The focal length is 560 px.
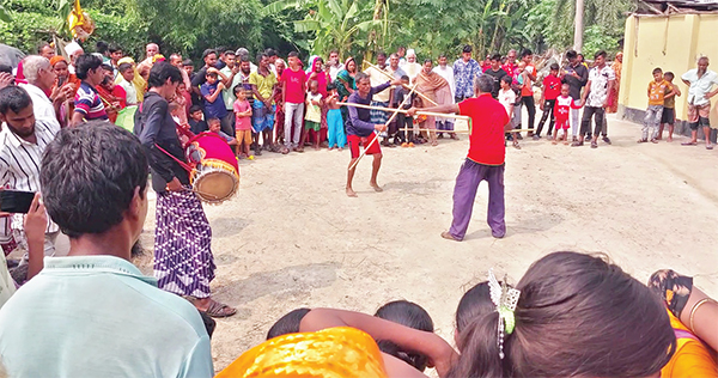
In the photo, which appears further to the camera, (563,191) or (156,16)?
(156,16)

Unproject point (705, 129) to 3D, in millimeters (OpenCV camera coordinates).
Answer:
(6282, -1074, 10227)

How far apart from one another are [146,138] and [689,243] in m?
5.05

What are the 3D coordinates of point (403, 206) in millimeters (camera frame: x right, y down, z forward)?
(548, 212, 6891)

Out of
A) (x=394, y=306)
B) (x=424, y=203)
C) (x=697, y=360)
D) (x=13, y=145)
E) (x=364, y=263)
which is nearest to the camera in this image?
(x=697, y=360)

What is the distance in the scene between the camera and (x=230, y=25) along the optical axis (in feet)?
61.9

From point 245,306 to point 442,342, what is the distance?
9.31 ft

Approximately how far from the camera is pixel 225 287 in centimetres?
467

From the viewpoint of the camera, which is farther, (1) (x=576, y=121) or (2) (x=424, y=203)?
(1) (x=576, y=121)

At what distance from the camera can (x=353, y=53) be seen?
14.4 m

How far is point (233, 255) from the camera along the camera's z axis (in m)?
5.35

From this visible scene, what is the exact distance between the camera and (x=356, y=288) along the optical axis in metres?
4.59

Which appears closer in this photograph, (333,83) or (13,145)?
(13,145)

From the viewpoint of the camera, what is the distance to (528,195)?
24.1 feet

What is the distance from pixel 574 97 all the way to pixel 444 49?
7.75m

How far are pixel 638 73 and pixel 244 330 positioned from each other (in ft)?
41.6

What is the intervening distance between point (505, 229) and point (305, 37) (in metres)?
16.9

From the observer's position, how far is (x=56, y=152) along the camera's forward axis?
4.68ft

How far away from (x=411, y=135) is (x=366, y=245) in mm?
5820

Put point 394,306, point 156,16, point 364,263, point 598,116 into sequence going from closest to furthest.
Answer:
point 394,306 → point 364,263 → point 598,116 → point 156,16

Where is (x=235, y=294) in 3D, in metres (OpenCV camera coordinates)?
(-1.00, 0.85, 4.54)

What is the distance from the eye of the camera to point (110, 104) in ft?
19.5

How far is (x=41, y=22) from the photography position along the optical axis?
1518cm
